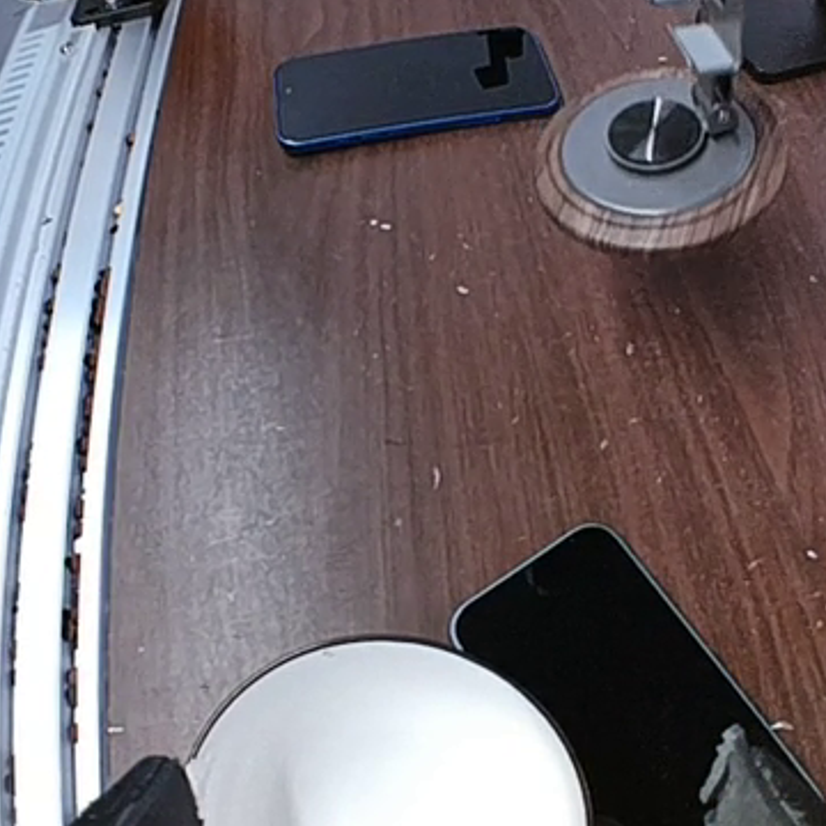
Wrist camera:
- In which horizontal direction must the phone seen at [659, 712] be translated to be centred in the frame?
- Left
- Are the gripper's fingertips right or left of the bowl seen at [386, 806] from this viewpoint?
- Right
